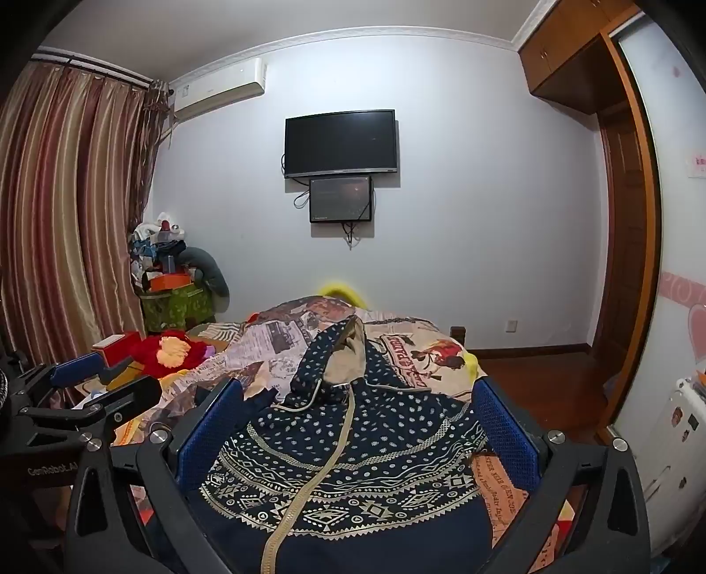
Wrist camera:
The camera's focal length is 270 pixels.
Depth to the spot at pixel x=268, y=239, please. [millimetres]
1800 millimetres

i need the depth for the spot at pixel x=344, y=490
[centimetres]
26.6 centimetres

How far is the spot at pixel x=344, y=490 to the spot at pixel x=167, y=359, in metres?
0.738 metres

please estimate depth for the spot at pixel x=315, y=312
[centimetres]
103.5 centimetres

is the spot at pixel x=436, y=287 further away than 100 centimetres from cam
Yes

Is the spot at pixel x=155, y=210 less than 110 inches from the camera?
Yes

